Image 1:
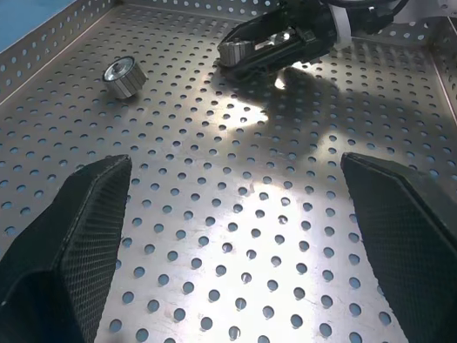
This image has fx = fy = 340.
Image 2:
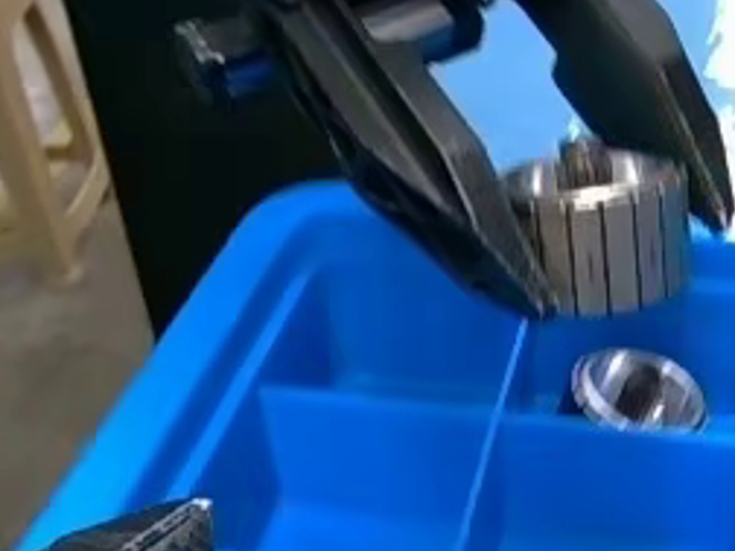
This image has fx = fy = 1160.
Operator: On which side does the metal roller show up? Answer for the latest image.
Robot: Right
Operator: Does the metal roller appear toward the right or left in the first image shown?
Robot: Left
